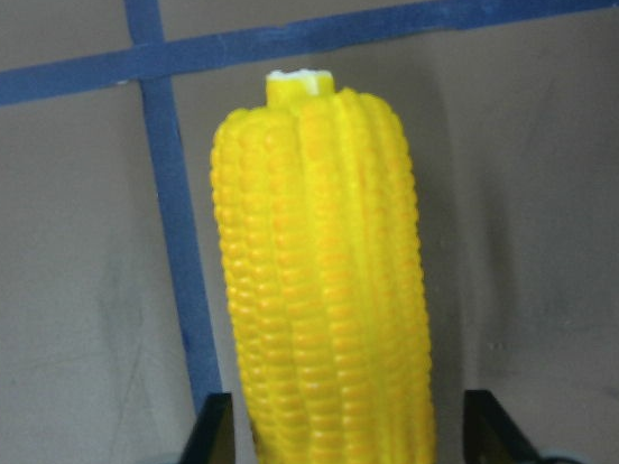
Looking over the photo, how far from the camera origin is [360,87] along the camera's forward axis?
154 millimetres

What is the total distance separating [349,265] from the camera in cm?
11.9

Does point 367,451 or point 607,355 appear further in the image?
point 607,355

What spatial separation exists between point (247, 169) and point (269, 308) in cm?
3.3

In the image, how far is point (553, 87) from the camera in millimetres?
154

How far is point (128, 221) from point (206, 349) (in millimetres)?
47

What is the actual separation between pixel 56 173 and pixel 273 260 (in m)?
0.082

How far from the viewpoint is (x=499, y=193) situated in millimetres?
158

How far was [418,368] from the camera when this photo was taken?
0.129m

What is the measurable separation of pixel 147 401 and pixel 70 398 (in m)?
0.025

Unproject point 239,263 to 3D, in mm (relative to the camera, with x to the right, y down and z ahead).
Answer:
(-17, 8, 124)

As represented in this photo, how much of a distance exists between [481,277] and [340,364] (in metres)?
0.063

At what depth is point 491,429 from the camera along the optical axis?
0.409ft

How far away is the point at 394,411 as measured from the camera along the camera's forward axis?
126 mm

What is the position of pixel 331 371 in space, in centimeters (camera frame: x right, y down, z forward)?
(0.5, 3.3, 12.2)

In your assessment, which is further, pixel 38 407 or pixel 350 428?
pixel 38 407

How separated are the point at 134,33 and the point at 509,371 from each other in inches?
6.11

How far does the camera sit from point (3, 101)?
0.156m

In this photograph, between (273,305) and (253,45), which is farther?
(253,45)

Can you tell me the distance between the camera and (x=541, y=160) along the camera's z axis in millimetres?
157

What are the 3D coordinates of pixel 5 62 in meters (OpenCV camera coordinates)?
(-0.091, -0.051, 0.154)
